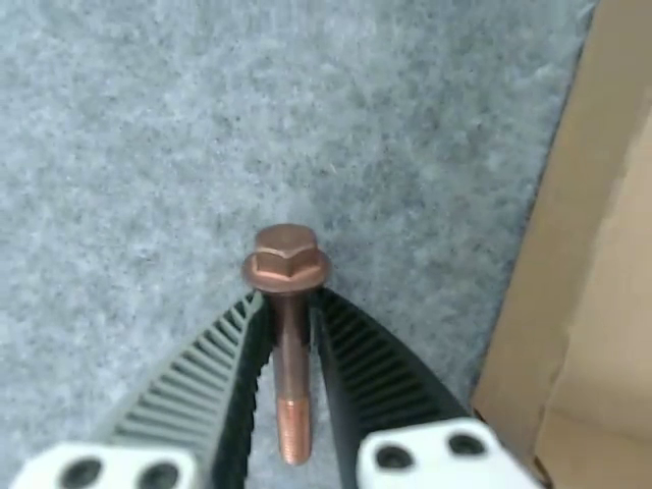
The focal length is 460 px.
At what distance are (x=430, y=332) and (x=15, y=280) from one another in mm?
128

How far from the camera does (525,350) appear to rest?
0.124m

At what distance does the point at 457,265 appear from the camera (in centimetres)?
14.8

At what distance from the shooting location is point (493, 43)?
0.140m

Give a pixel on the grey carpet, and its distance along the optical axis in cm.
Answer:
(154,123), 13.4 cm

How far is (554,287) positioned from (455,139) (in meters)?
0.053

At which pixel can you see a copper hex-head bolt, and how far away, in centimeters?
(286, 264), 10.7 centimeters

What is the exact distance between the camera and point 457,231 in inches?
5.76

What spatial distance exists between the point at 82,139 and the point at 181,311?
0.058 m

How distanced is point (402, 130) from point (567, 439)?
0.338ft

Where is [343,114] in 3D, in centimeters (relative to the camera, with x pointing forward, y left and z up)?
(13.8, -0.8, 3.8)

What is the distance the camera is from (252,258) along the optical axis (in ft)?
0.367

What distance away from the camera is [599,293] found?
14.8 centimetres

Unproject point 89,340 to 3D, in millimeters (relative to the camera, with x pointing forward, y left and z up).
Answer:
(141, 70, -30)

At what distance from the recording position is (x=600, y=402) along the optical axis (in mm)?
152

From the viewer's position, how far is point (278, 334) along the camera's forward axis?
12.0 cm
